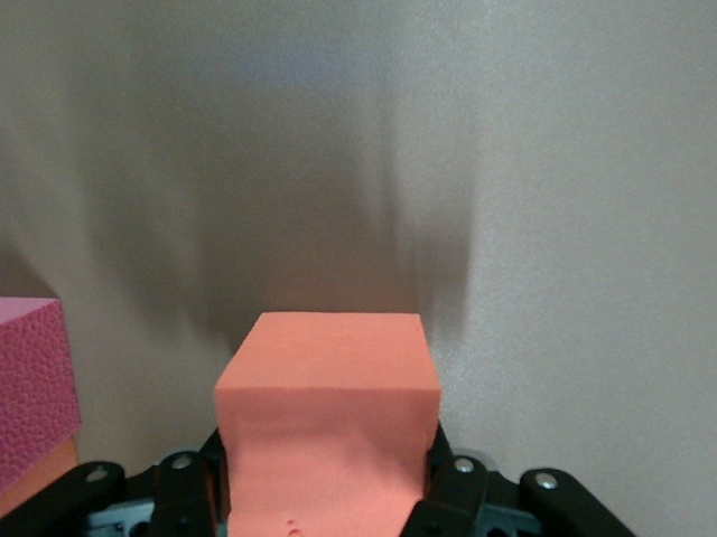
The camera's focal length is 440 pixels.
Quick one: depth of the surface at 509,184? 157 mm
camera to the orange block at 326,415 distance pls 116 mm
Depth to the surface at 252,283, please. 170 mm
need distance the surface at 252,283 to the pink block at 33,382 90 mm
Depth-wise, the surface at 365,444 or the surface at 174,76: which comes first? the surface at 365,444
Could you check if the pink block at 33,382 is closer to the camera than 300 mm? yes
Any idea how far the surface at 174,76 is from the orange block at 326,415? 126 mm
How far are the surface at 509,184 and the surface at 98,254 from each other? 159 mm
